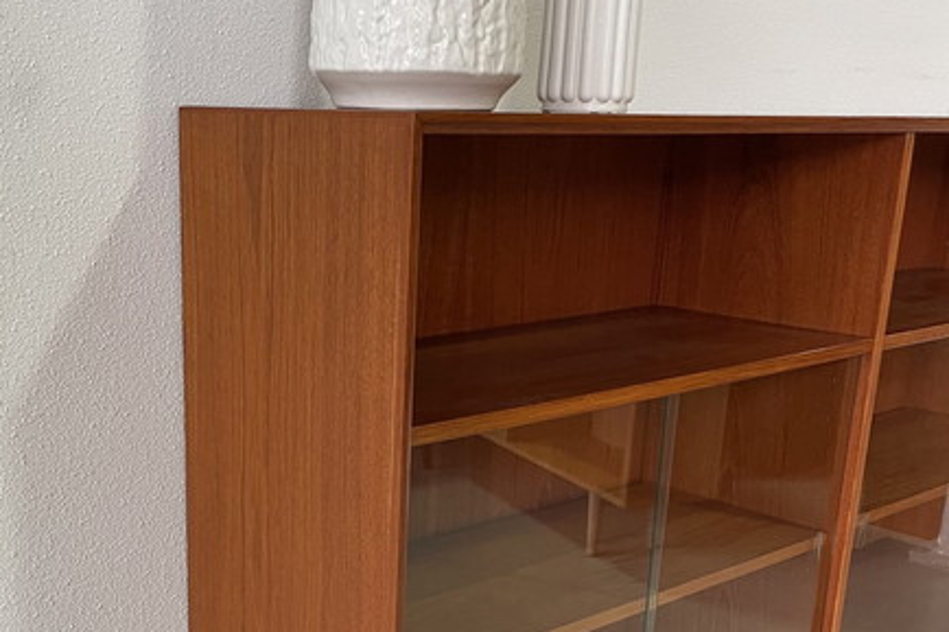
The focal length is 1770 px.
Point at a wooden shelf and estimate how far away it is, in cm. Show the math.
Position in the image: (598, 364)
Edge pixels: (414, 390), (864, 342)
Apparent size = √((864 − 414)² + (390 − 342)²) = 453 px
Physical size ≈ 47.3 cm
Distance from the camera = focal length × physical size ÷ apparent size = 1770 × 47.3 ÷ 453 = 184.8 cm
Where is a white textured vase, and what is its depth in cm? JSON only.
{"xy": [593, 9], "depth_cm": 177.5}
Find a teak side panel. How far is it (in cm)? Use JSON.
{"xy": [296, 593], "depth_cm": 169.0}
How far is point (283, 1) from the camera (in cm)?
176.0
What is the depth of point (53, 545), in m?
1.740
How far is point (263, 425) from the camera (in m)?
1.687
